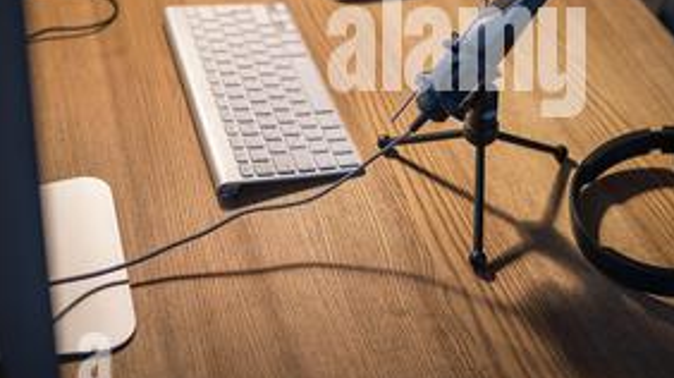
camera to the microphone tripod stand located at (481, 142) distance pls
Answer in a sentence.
The depth is 1.45 m.
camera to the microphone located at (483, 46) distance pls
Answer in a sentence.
The depth is 1.38 m.
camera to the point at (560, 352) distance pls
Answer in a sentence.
The depth is 1.37 m.
